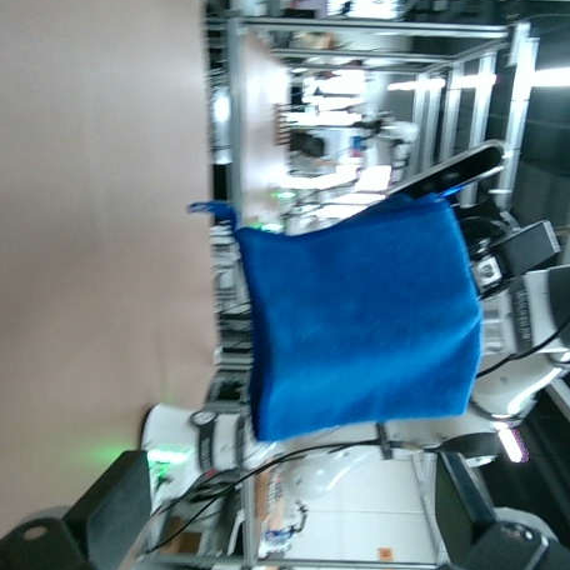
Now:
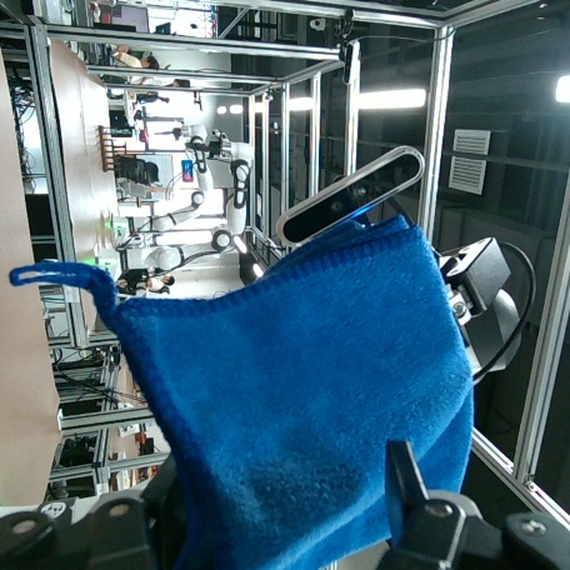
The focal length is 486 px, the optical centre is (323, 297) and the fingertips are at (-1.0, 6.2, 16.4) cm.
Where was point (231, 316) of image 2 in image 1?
[305, 246]
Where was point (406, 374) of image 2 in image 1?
[419, 302]
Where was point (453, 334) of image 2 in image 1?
[465, 283]
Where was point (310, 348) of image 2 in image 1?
[353, 273]
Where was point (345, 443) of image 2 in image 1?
[358, 329]
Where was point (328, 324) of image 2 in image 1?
[368, 260]
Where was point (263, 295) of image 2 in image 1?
[326, 236]
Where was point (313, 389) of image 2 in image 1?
[347, 296]
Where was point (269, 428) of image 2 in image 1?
[310, 309]
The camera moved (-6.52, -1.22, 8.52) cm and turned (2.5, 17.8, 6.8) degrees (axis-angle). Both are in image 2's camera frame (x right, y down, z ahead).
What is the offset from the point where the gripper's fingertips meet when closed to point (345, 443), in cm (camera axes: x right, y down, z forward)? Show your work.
In image 1: (358, 329)
Lens distortion: small
Without the rotation = (358, 329) rotated by (-2.5, -17.8, -6.8) degrees = (210, 356)
Shift in x = 210 - 345 = -135 px
Pixels from centre = 210 - 323 = -113 px
Depth = (focal length * move right - pixels from centre * move ahead) / shift = (486 * (-6.52) - (-113) * 8.52) / (-135) = (-3168.72 - (-962.76)) / (-135) = -2205.96 / (-135) = 16.3 cm
Right of the camera = (x - centre x) * depth / focal length = (345 - 323) * 16.3 / 486 = 0.7 cm
Down from the camera = (y - centre y) * depth / focal length = (443 - 297) * 16.3 / 486 = 4.9 cm
From the fingertips = (right, down, depth) - fingertips = (0.7, 4.9, 16.3) - (-1.0, 6.2, 16.4) = (1.7, -1.3, -0.1) cm
Between the fingers? maybe
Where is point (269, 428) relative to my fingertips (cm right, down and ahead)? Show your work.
In image 1: (310, 309)
Lens distortion: small
Without the rotation = (310, 309) rotated by (-2.5, -17.8, -6.8) degrees = (156, 343)
Shift in x = 156 - 269 = -113 px
Pixels from centre = 156 - 323 = -167 px
Depth = (focal length * move right - pixels from centre * move ahead) / shift = (486 * (-6.52) - (-167) * 8.52) / (-113) = (-3168.72 - (-1422.84)) / (-113) = -1745.88 / (-113) = 15.5 cm
Right of the camera = (x - centre x) * depth / focal length = (269 - 323) * 15.5 / 486 = -1.7 cm
Down from the camera = (y - centre y) * depth / focal length = (428 - 297) * 15.5 / 486 = 4.2 cm
From the fingertips = (right, down, depth) - fingertips = (-1.7, 4.2, 15.5) - (-1.0, 6.2, 16.4) = (-0.7, -2.0, -0.9) cm
Between the fingers? no
